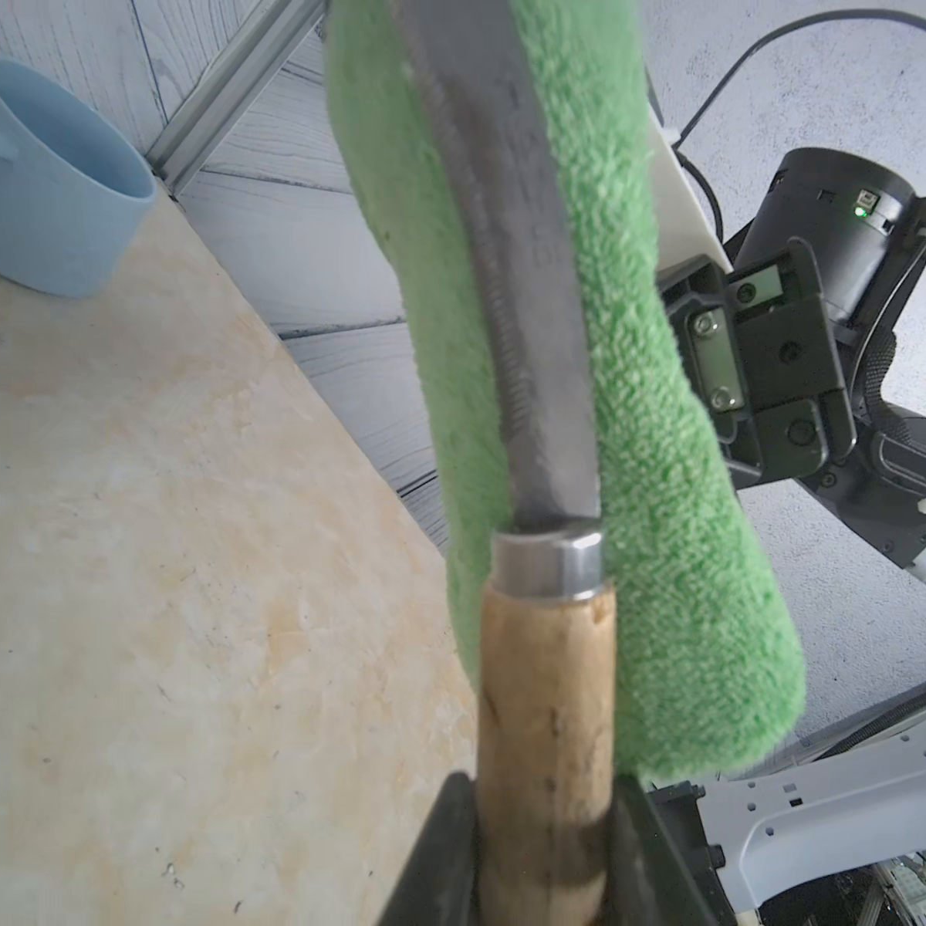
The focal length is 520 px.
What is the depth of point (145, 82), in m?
0.492
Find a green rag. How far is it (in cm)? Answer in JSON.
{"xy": [710, 677], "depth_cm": 7.7}
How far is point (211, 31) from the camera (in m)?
0.495
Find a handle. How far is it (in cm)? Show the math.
Location: (545, 747)
Edge pixels: (478, 755), (612, 758)
Size in the image = √((612 - 478)² + (758 - 755)²) = 134 px
Physical size ≈ 1.8 cm
Distance from the camera = focal length × physical size / size in the image = 520 × 1.8 / 134 = 7.0 cm
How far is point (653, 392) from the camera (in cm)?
7.0
